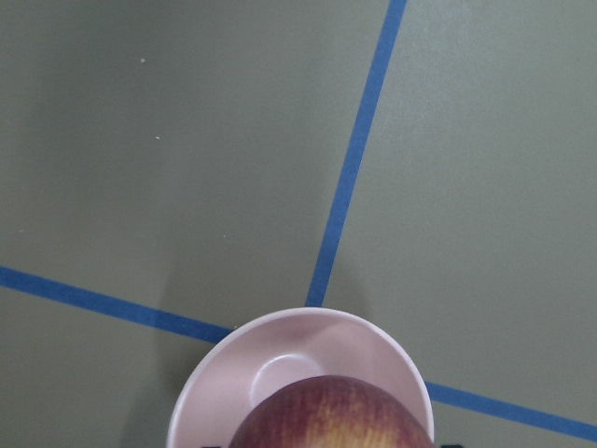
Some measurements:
(1) Estimate, in the real 3D scene, the distance from pixel 276,124 to pixel 442,270. A rough figure will do.
Solution: approx. 0.14 m
(2) Which has the larger distance to the camera, pixel 129,166 or pixel 584,139?
Solution: pixel 584,139
(3) Pixel 514,157 vs pixel 73,74, which is nearer the lens?
Solution: pixel 73,74
(4) Quick one: depth of pixel 276,124? A rough figure will do.
Solution: approx. 0.25 m
(5) Please tell me the depth of pixel 442,270 as seen from the camera. A rough figure will do.
Solution: approx. 0.27 m
(6) Depth estimate for pixel 378,323, please. A rough figure will do.
Solution: approx. 0.26 m
